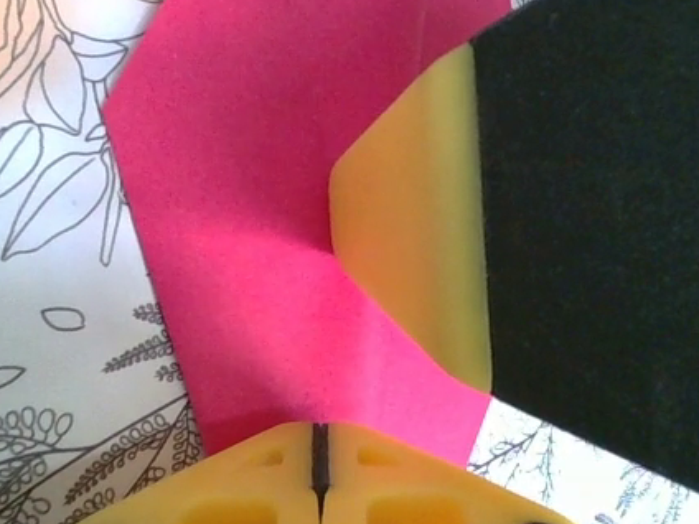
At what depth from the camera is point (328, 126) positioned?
107 millimetres

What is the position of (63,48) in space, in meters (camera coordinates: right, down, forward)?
(-0.037, -0.028, 0.080)

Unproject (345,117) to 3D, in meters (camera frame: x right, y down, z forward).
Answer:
(-0.001, -0.025, 0.109)

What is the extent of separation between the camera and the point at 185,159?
90 millimetres

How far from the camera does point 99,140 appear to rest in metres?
0.083

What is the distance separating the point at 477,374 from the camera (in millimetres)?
68

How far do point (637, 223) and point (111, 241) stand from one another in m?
0.063

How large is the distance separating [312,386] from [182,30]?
58 millimetres

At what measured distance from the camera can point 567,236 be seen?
0.204 ft

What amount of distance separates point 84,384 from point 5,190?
0.087 feet

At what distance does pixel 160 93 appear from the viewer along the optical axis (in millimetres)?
88

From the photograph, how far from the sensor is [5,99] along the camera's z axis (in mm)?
75

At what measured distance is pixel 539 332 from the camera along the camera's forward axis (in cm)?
6.5

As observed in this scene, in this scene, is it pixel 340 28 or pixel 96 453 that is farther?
pixel 340 28

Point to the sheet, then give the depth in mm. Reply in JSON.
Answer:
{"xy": [271, 154], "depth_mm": 100}

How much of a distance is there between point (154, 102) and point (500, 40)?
0.160 ft

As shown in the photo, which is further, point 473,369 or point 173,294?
point 173,294

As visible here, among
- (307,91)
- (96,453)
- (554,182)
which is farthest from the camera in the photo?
(307,91)
